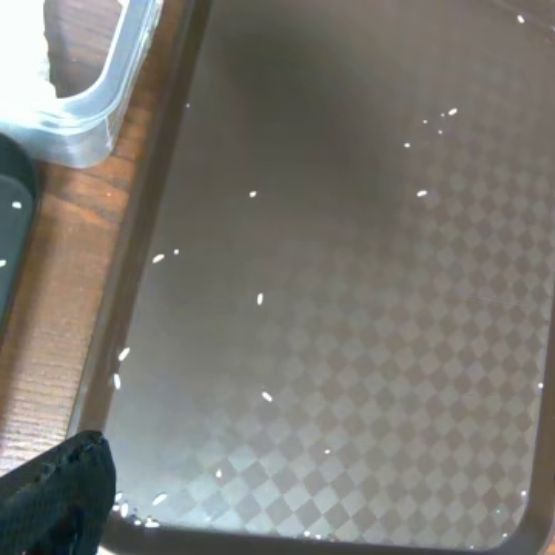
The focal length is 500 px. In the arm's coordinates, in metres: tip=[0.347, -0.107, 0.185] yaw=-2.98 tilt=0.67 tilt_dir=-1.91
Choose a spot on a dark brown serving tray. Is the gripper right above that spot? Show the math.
Dark brown serving tray: at (335, 347)
Going straight down, the gripper lands at: (201, 380)
Gap right in the picture ≈ 0.077 m
Gap up in the picture ≈ 0.018 m
Picture right, in the arm's axes = (cos(yaw), sin(yaw)) = (cos(-2.98), sin(-2.98)) = (-0.987, -0.161)
Picture up, in the arm's axes = (-sin(yaw), cos(yaw)) = (0.161, -0.987)
Move = gap right × picture right + gap up × picture up = 0.077 × (-0.987, -0.161) + 0.018 × (0.161, -0.987) = (-0.073, -0.030) m
Goal = tip + move = (0.347, -0.107) + (-0.073, -0.030) = (0.274, -0.137) m
Distance to move = √((-0.073)² + (-0.030)²) = 0.079 m
Lined up (within 0.02 m)? 0.079 ≥ 0.02, so no
